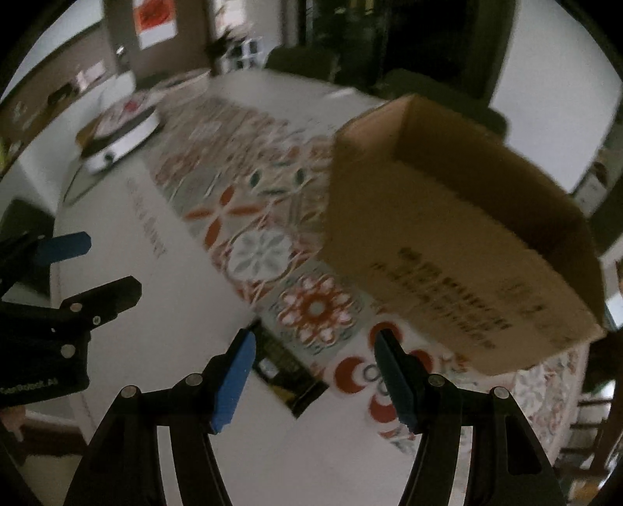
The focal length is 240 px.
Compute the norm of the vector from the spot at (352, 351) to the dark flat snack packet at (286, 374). Roughly 6.3 cm.
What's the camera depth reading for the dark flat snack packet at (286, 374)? Roughly 18.9 cm.
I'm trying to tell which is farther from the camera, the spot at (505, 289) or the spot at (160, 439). The spot at (160, 439).
